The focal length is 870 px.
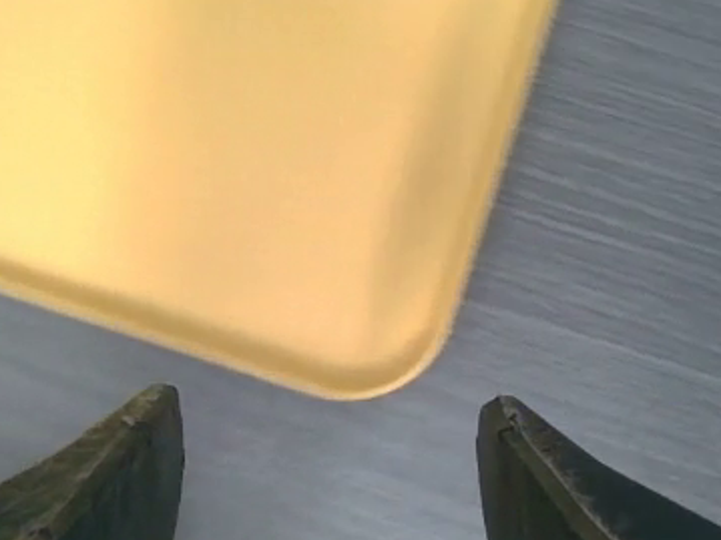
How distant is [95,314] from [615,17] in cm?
19.8

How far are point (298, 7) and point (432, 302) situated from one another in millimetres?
107

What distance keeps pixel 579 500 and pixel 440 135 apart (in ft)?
0.673

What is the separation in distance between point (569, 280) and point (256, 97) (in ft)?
0.395

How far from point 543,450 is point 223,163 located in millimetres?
206

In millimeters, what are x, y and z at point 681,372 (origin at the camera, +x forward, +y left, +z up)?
(284, -105, -34)

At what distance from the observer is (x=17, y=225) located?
0.305 metres

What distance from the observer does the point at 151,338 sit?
0.296 metres

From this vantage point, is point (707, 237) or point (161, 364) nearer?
point (707, 237)

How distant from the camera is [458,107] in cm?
28.5

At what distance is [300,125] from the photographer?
0.958 ft

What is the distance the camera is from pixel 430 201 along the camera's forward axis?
288 mm

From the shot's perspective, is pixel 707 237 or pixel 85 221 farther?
pixel 85 221

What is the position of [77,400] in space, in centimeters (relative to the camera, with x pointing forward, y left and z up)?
(30.9, 10.2, -4.7)

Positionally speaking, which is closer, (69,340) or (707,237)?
(707,237)

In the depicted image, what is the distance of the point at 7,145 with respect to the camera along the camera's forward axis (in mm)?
305

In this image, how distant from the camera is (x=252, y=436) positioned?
30.2 cm

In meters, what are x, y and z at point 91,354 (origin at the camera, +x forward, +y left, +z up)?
(0.307, 0.096, -0.030)

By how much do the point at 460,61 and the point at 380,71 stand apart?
2.6 centimetres

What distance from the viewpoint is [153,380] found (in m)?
0.305

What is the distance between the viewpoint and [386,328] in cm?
29.2
